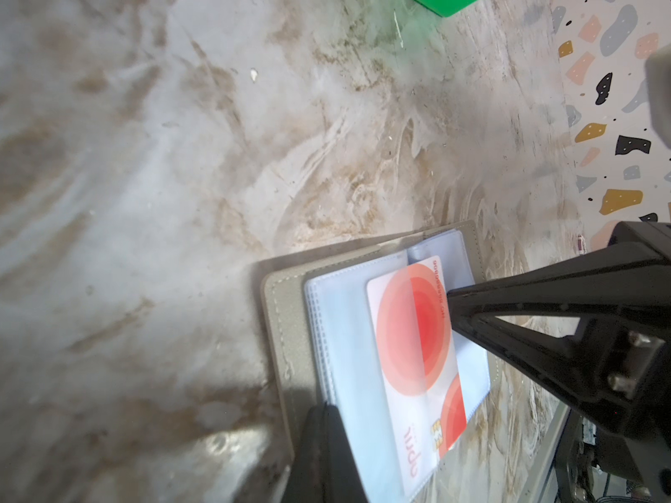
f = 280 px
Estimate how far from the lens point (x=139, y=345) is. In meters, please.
0.068 meters.
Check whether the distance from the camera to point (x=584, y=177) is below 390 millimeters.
No.
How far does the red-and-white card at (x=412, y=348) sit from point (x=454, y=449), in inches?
3.2 inches.
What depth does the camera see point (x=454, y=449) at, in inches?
6.3 inches.
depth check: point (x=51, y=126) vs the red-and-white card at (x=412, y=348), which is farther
The red-and-white card at (x=412, y=348).
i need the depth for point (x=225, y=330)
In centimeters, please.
8.3 centimeters.
